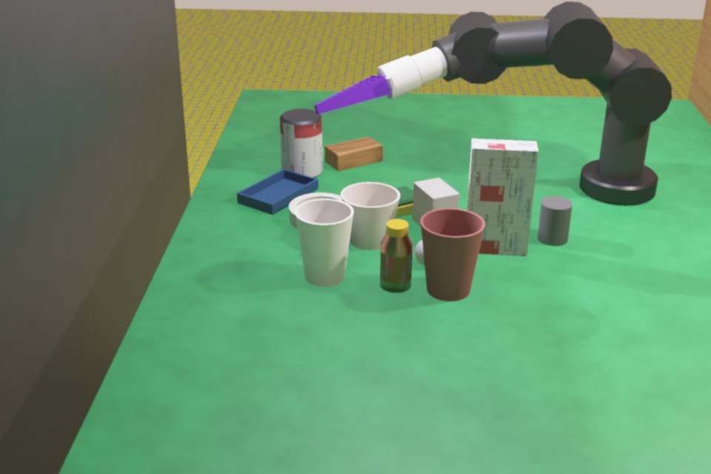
what depth is the block seen at x=353, y=153 at
(in feet) Tell me briefly.
The depth is 5.5 ft.
Which has the larger depth value, the cup seen at x=370, y=217 or the spot at x=507, y=18? Tell me briefly.
the spot at x=507, y=18
More than 8 ft between the camera and the cylinder seen at x=555, y=221?
no
Say the depth of the can seen at x=301, y=141. (in feet) Tell me briefly.
5.3 ft from the camera.
Could you estimate how far the spot at x=691, y=29 is from the camera in feet? Tell me briefly.
Around 18.4 ft.
